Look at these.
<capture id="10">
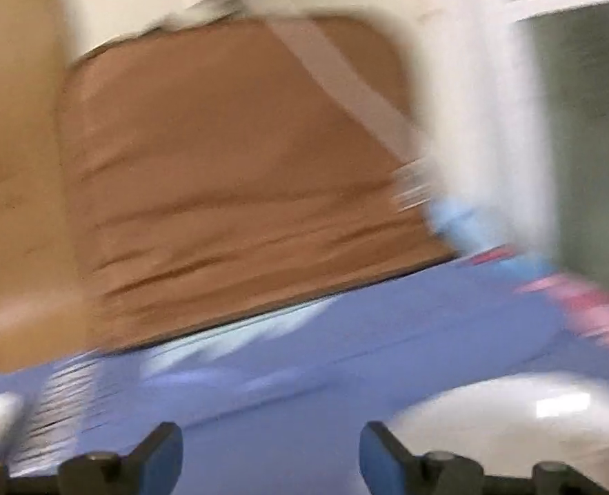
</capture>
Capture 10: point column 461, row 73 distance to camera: 0.547m.
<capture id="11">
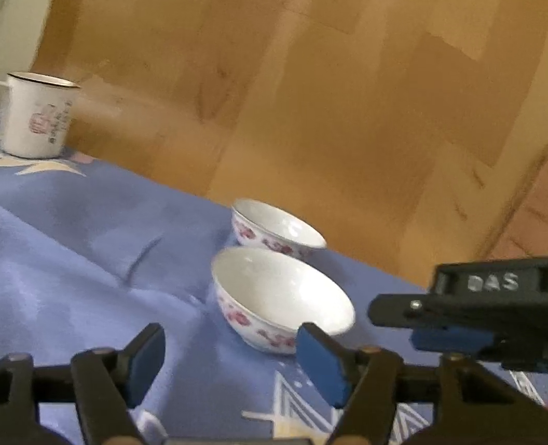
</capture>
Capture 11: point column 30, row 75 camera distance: 0.376m.
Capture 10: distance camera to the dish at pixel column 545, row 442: 0.185m.
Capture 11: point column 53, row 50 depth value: 0.443m.
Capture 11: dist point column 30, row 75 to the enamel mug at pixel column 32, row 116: 0.098m.
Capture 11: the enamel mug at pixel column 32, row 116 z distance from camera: 0.329m.
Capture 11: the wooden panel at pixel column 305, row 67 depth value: 0.451m.
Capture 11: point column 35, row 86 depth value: 0.318m.
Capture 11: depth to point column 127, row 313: 0.193m.
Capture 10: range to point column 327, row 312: 0.405m.
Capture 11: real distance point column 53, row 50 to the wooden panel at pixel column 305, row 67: 0.351m.
